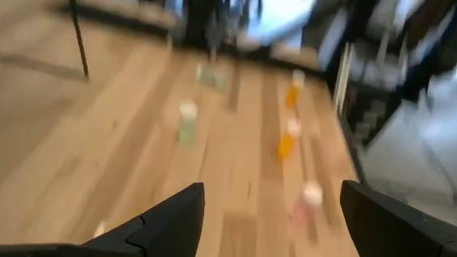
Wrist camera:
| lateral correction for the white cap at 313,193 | Right by 7.3 centimetres. |
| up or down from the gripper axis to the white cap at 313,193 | Down. |
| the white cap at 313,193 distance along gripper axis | 20.3 centimetres. |
